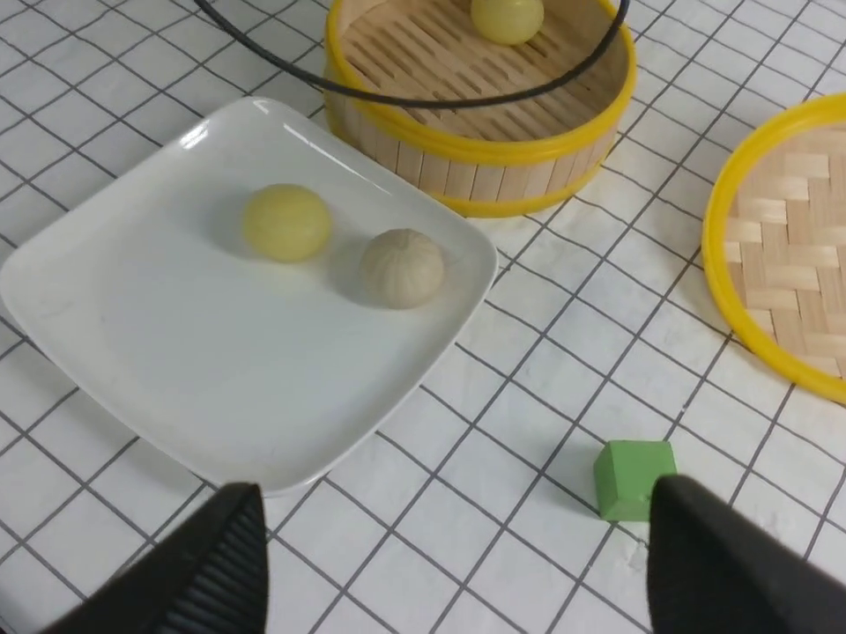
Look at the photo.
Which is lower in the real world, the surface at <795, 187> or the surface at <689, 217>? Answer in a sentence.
The surface at <689, 217> is lower.

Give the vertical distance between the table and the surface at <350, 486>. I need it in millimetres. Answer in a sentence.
It's 0 mm up.

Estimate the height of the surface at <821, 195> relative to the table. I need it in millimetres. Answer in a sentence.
Its height is 38 mm.

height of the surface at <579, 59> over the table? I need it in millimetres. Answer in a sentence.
Its height is 30 mm.

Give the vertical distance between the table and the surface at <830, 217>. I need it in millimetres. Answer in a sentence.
Its height is 32 mm.

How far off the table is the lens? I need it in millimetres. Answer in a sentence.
It's 414 mm up.

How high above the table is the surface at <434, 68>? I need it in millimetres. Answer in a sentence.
It's 26 mm up.

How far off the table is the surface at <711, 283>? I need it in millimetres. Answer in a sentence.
Its height is 18 mm.

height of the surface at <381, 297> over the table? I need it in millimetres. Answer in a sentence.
Its height is 21 mm.

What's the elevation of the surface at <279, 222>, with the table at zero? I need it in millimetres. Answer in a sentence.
It's 41 mm up.

